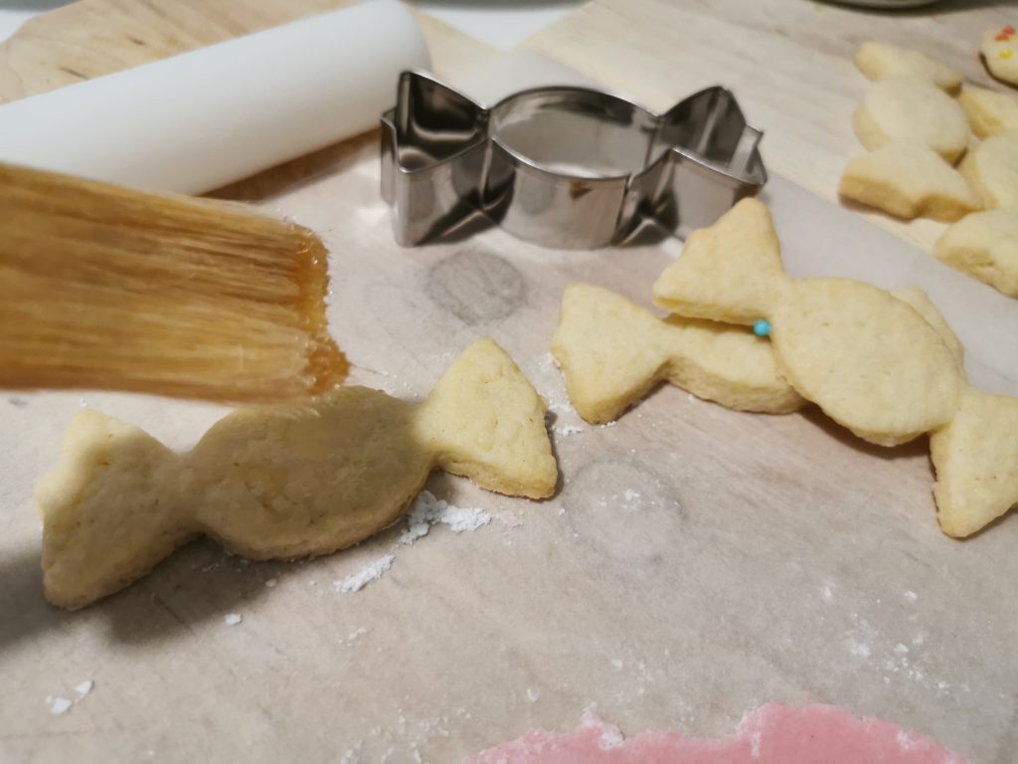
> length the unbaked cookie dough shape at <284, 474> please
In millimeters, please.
88 mm
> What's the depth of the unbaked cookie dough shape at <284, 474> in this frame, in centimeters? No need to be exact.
21 cm
